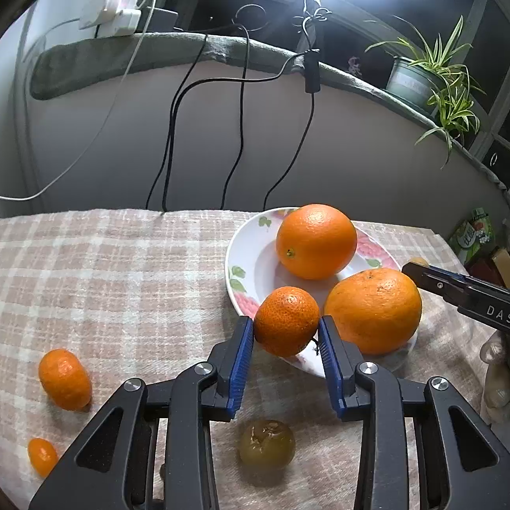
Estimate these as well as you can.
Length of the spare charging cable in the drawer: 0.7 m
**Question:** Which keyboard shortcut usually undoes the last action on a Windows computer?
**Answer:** Ctrl+Z

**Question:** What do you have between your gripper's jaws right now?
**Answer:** I have a small orange citrus fruit between my jaws.

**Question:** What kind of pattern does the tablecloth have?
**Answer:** A checked plaid pattern

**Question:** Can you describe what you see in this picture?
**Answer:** Several orange fruits and a brownish-green one are on a table with a checked cloth, some of them on a flowered plate, with gripper jaws in front and a potted plant and black cables behind.

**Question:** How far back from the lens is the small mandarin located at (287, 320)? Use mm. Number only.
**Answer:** 111

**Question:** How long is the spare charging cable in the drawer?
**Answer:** The spare charging cable is 0.7 m long.

